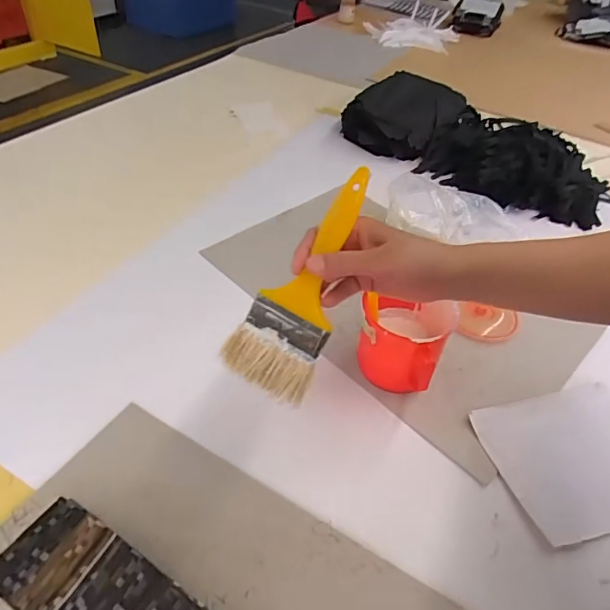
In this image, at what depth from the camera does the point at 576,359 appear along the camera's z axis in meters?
0.668

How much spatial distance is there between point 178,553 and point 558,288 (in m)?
0.422

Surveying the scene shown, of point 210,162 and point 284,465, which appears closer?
point 284,465

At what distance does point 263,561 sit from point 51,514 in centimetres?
21.4

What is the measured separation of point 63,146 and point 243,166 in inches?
18.32

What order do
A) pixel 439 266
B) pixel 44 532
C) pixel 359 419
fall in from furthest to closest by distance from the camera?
pixel 359 419, pixel 44 532, pixel 439 266

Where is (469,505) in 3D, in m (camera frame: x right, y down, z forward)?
(0.177, 0.216, 0.526)

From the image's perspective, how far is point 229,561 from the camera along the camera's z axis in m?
0.469

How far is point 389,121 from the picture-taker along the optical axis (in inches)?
42.13

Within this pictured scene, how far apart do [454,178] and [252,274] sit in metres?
0.563

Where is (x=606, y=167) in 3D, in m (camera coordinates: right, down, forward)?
(0.738, -0.338, 1.142)

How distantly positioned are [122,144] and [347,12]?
1.235 metres

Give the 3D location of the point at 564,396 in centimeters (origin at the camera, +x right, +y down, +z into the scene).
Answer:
(35.4, 12.4, 65.7)

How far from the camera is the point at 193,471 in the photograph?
1.735 feet

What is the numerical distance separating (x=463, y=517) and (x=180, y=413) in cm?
68.2

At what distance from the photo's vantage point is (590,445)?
642 mm

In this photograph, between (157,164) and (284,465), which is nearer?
(284,465)

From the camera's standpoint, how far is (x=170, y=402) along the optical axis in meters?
1.024

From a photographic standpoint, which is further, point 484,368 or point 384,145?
point 384,145

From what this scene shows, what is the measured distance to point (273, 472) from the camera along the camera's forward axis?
0.541 meters

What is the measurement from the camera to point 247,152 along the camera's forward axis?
1324 millimetres

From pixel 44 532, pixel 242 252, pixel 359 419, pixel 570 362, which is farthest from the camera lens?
pixel 242 252

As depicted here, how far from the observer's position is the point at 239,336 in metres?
0.401
